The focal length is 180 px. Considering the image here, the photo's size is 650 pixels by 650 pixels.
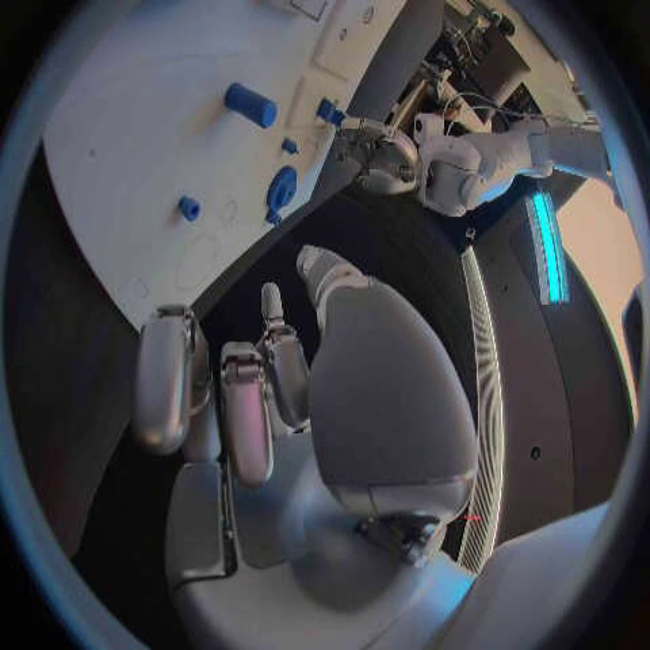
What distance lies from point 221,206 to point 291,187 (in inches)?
4.89

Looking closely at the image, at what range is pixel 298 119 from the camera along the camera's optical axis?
15.9cm

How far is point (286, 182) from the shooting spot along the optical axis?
9.04 inches

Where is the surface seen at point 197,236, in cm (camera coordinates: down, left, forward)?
(-7.2, 12.4, 15.3)

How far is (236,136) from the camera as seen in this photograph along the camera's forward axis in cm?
11.6

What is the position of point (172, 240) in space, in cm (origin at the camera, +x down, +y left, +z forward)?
(-5.9, 12.8, 12.3)

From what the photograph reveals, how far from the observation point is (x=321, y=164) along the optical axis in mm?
321

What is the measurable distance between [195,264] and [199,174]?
0.296ft

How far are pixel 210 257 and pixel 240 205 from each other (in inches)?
2.49

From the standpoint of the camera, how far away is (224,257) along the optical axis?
228 millimetres

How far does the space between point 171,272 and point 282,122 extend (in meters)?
0.172

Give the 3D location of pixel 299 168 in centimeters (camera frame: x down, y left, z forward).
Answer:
(-20.5, 3.2, 25.8)

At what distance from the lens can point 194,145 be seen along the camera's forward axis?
0.087 m

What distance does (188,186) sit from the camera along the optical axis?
0.107 meters

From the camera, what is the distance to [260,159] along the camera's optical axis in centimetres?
16.7

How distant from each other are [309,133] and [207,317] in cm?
29.1

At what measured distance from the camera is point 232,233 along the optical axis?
21.1cm

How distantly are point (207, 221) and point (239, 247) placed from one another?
9.4 centimetres
